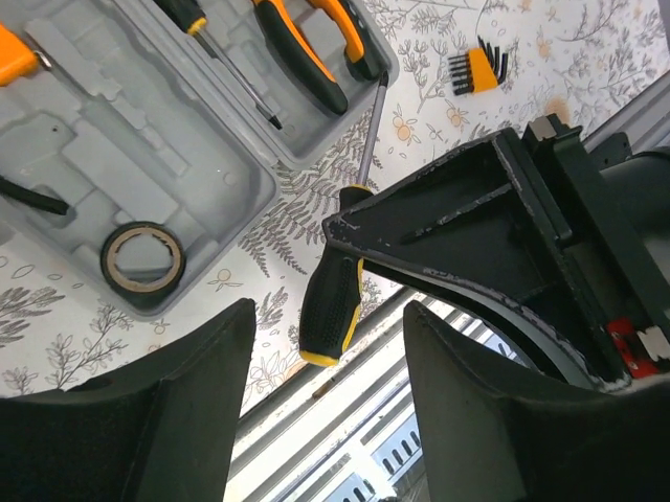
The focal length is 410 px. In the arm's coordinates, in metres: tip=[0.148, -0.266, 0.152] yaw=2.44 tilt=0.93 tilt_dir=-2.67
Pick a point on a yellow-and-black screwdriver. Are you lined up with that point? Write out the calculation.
Yellow-and-black screwdriver: at (333, 298)
Where the gripper would land if it went straight down: (233, 276)
Error right in the picture ≈ 0.013 m
Error up in the picture ≈ 0.000 m
Picture right, in the arm's axes = (cos(yaw), sin(yaw)) = (cos(2.44), sin(2.44)) = (-0.764, 0.645)
Picture up, in the arm's axes = (-sin(yaw), cos(yaw)) = (-0.645, -0.764)
Move = error right × picture right + error up × picture up = 0.013 × (-0.764, 0.645) + 0.000 × (-0.645, -0.764) = (-0.010, 0.008) m
Target = tip + move = (0.148, -0.266) + (-0.010, 0.008) = (0.138, -0.258) m
Length of the move = √((-0.010)² + 0.008²) = 0.013 m
Lined up (within 0.02 m)? 0.013 < 0.02, so yes
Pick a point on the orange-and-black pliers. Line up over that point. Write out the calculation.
Orange-and-black pliers: at (298, 52)
Where the gripper would land if it went straight down: (233, 276)
Error right in the picture ≈ 0.036 m
Error up in the picture ≈ 0.144 m
Picture right, in the arm's axes = (cos(yaw), sin(yaw)) = (cos(2.44), sin(2.44)) = (-0.764, 0.645)
Picture up, in the arm's axes = (-sin(yaw), cos(yaw)) = (-0.645, -0.764)
Move = error right × picture right + error up × picture up = 0.036 × (-0.764, 0.645) + 0.144 × (-0.645, -0.764) = (-0.120, -0.087) m
Target = tip + move = (0.148, -0.266) + (-0.120, -0.087) = (0.028, -0.353) m
Length of the move = √((-0.120)² + (-0.087)²) = 0.148 m
Lined up before moving (within 0.02 m)? 0.148 ≥ 0.02, so no
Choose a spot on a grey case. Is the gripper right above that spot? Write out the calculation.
Grey case: at (94, 136)
Where the gripper would land if it went straight down: (233, 276)
Error right in the picture ≈ -0.078 m
Error up in the picture ≈ 0.080 m
Picture right, in the arm's axes = (cos(yaw), sin(yaw)) = (cos(2.44), sin(2.44)) = (-0.764, 0.645)
Picture up, in the arm's axes = (-sin(yaw), cos(yaw)) = (-0.645, -0.764)
Move = error right × picture right + error up × picture up = -0.078 × (-0.764, 0.645) + 0.080 × (-0.645, -0.764) = (0.008, -0.111) m
Target = tip + move = (0.148, -0.266) + (0.008, -0.111) = (0.156, -0.377) m
Length of the move = √(0.008² + (-0.111)²) = 0.111 m
Lined up (within 0.02 m)? 0.111 ≥ 0.02, so no
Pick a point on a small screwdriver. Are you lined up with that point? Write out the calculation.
Small screwdriver: at (225, 63)
Where the gripper would land if it went straight down: (233, 276)
Error right in the picture ≈ -0.008 m
Error up in the picture ≈ 0.132 m
Picture right, in the arm's axes = (cos(yaw), sin(yaw)) = (cos(2.44), sin(2.44)) = (-0.764, 0.645)
Picture up, in the arm's axes = (-sin(yaw), cos(yaw)) = (-0.645, -0.764)
Move = error right × picture right + error up × picture up = -0.008 × (-0.764, 0.645) + 0.132 × (-0.645, -0.764) = (-0.079, -0.106) m
Target = tip + move = (0.148, -0.266) + (-0.079, -0.106) = (0.069, -0.372) m
Length of the move = √((-0.079)² + (-0.106)²) = 0.132 m
Lined up (within 0.02 m)? 0.132 ≥ 0.02, so no
